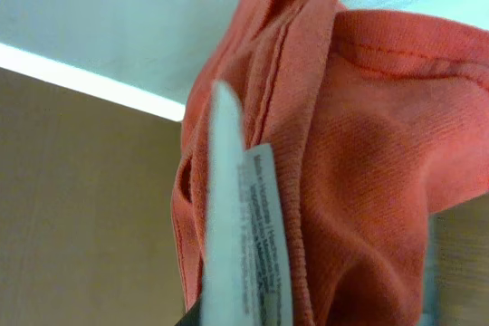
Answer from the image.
Q: Left or right of the claw is the red fabric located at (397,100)?
A: right
Q: Looking down the gripper's axis, how far ahead of the tips is the red fabric? Measure in cm. Just the number.
A: 3.7
Q: Estimate the vertical offset, in the end effector's frame, from the end-effector axis to the red fabric. Measure in cm. Just the number. Positive means up.
A: +4.5
